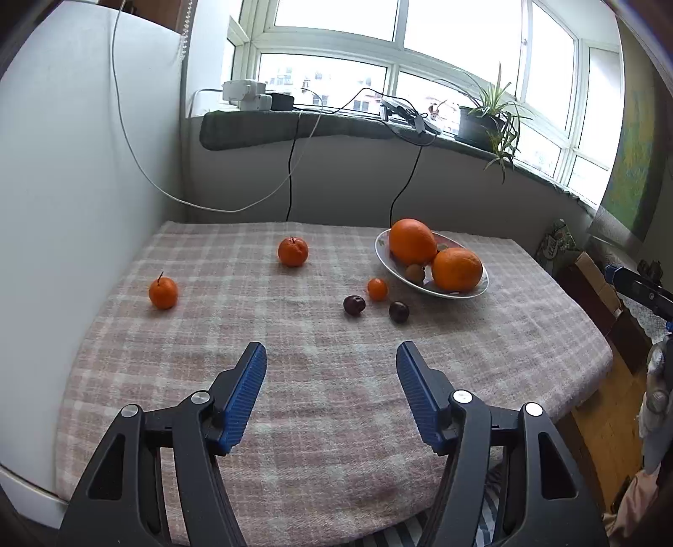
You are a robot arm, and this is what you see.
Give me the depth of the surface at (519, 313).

0.321 metres

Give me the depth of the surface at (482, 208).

0.637 metres

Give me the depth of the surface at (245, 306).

0.282 metres

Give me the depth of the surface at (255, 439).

0.164 metres

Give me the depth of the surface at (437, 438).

0.062 metres

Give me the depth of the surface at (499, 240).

0.542 metres

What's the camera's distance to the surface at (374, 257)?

0.398 metres

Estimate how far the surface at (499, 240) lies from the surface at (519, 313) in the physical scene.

0.297 metres

